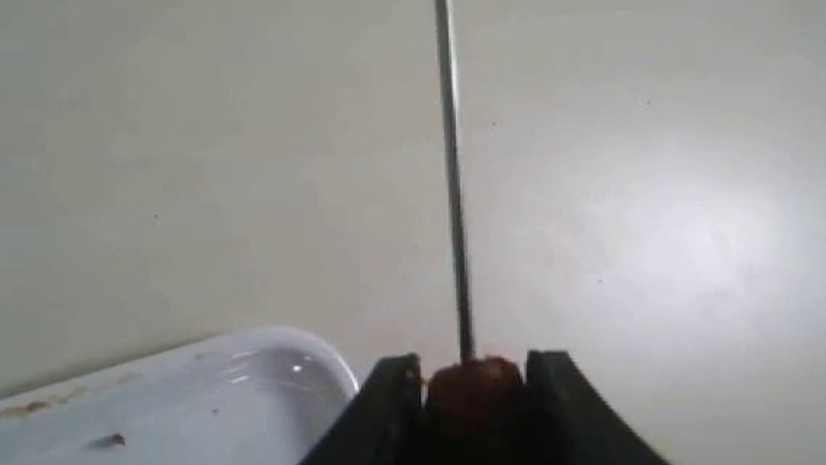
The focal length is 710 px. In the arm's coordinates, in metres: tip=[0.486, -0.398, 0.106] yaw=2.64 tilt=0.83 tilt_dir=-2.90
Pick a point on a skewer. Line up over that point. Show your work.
Skewer: pixel (449, 119)
Going straight down, the gripper lands at: (471, 408)
Offset right in the picture: about 0.092 m (as if seen from straight overhead; perspective puts the point's pixel left of the landing spot)
Offset up in the picture: about 0.099 m
Picture right, in the arm's axes = (cos(yaw), sin(yaw)) = (cos(2.64), sin(2.64)) = (-0.877, 0.481)
Picture up, in the arm's axes = (-sin(yaw), cos(yaw)) = (-0.481, -0.877)
Move = offset right * picture right + offset up * picture up = 0.092 * (-0.877, 0.481) + 0.099 * (-0.481, -0.877) = (-0.128, -0.043) m
New position = tip + move = (0.486, -0.398) + (-0.128, -0.043) = (0.358, -0.441) m
Distance to move = sqrt((-0.128)^2 + (-0.043)^2) = 0.135 m
Lined up before the move (within 0.02 m)? 0.135 >= 0.02, so no
